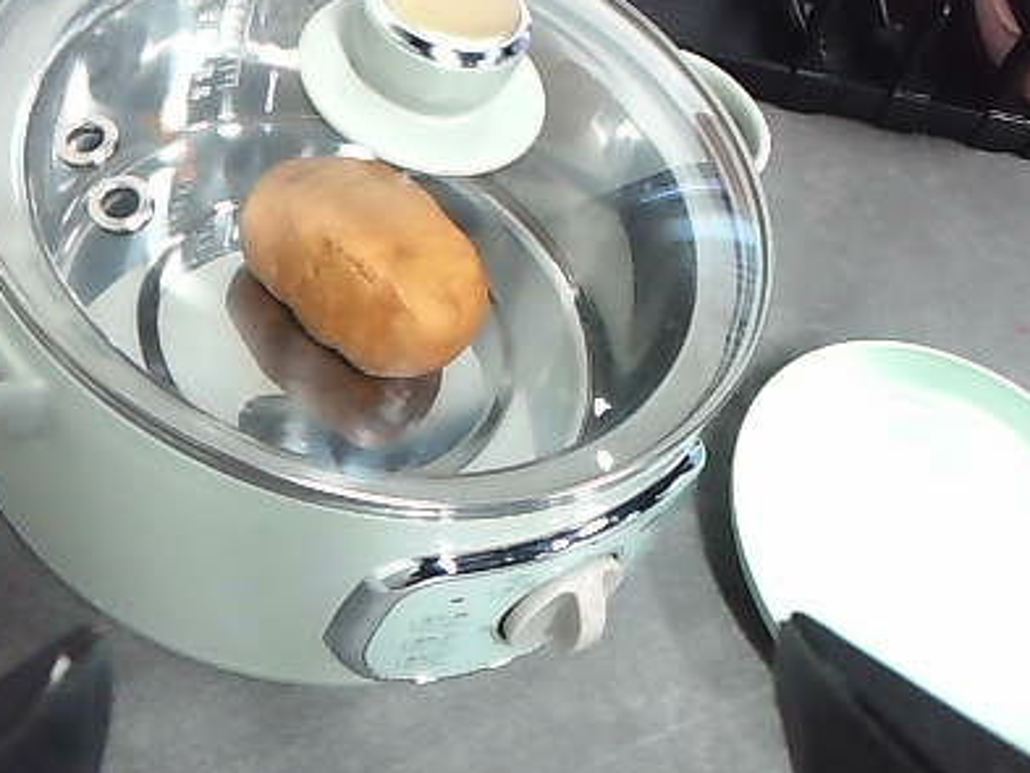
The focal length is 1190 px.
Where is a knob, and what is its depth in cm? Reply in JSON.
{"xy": [564, 614], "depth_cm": 33.7}
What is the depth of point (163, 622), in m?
0.35
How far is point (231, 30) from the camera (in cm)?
41.7
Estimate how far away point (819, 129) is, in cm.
65.7
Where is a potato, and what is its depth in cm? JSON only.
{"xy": [349, 242], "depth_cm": 38.3}
